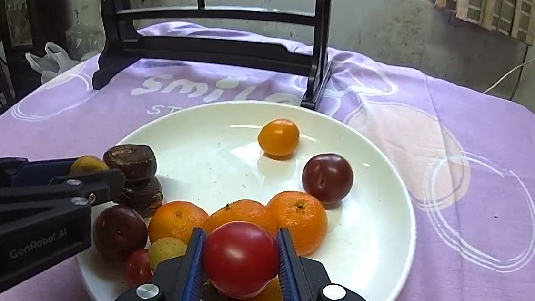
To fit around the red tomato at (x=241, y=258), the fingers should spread 27 mm.
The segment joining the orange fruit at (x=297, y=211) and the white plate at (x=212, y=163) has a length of 116 mm.
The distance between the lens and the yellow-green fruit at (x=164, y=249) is 151 mm.
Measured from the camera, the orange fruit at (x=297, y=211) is 181 mm away.
